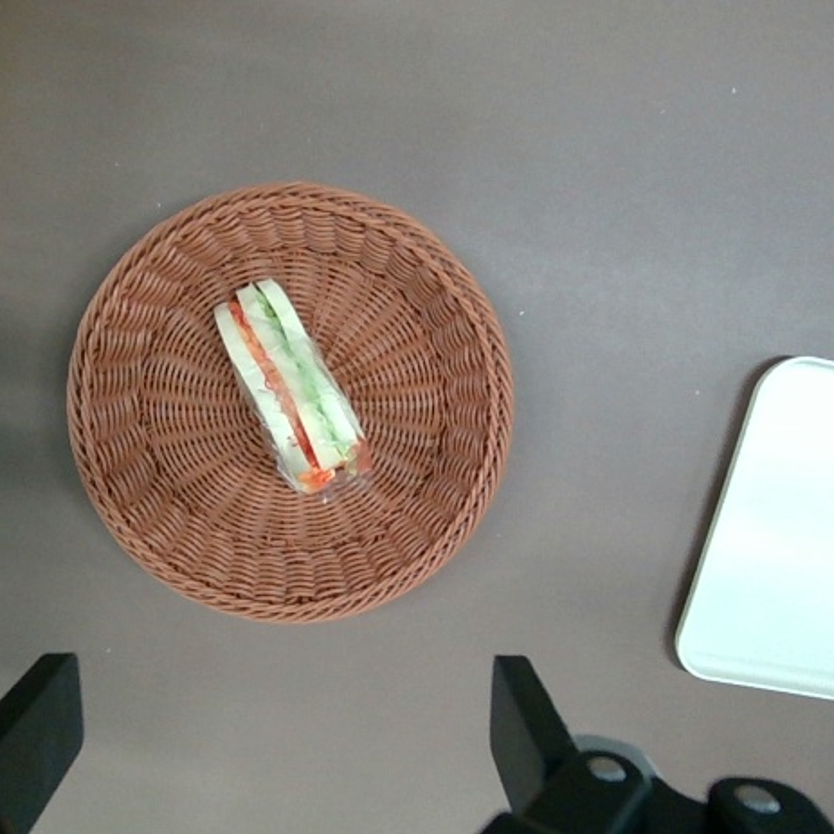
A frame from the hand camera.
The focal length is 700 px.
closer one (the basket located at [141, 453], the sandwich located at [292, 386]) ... the sandwich
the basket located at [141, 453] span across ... 11.5 in
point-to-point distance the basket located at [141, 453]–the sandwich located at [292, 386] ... 5.8 in
